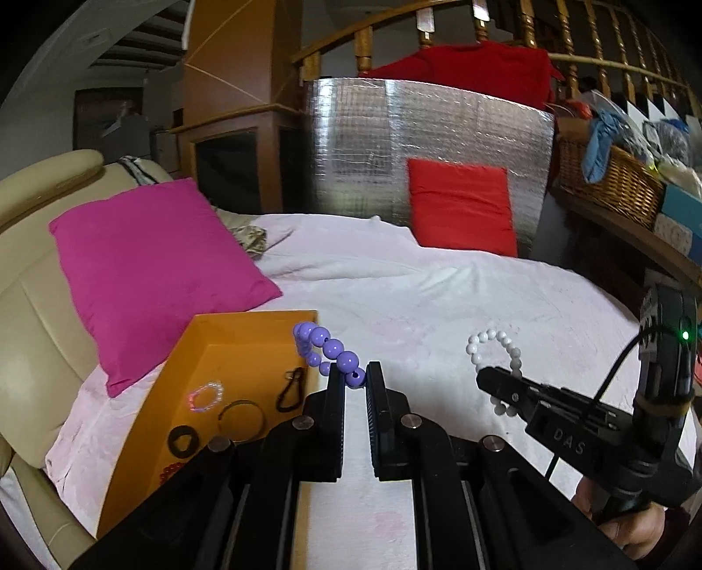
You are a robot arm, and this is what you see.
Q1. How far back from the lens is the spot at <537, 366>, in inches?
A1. Approx. 13.6 in

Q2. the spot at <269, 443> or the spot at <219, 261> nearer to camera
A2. The spot at <269, 443>

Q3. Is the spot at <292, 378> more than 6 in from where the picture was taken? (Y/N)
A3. Y

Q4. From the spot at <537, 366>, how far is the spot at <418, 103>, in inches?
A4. Approx. 37.1 in

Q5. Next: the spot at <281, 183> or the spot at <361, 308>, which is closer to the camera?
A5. The spot at <361, 308>

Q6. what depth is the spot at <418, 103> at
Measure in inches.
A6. Approx. 30.6 in

